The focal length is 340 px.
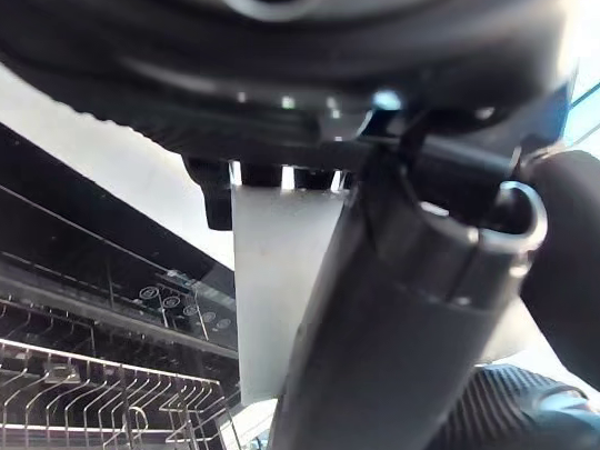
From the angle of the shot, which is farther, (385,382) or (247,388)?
(247,388)

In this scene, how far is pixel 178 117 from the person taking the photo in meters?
0.06

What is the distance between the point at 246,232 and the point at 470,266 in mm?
70

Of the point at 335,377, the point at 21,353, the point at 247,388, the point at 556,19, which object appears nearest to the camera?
the point at 556,19

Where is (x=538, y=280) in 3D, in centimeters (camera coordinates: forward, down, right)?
(8.0, 1.4, 6.0)

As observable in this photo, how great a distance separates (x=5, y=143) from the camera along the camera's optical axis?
209 mm

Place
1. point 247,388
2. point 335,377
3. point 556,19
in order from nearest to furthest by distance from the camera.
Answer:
point 556,19, point 335,377, point 247,388

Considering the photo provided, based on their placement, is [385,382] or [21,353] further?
[21,353]

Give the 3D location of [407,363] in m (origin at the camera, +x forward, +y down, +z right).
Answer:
(0.059, 0.026, 0.020)

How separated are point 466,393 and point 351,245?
58 millimetres

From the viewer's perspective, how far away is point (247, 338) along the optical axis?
3.76 inches

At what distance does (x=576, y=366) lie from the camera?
0.250ft

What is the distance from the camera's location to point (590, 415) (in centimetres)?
6.9

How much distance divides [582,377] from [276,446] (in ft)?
0.25

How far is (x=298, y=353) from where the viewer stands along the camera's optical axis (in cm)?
7.2

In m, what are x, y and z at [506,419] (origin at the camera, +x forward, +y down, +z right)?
(0.076, 0.047, 0.050)

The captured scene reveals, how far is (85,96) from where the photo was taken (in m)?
0.06

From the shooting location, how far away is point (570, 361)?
0.08 m

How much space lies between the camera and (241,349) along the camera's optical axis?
0.10 meters

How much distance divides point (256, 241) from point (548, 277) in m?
0.08

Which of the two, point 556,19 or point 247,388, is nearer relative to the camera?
point 556,19

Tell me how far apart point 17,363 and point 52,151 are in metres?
0.30
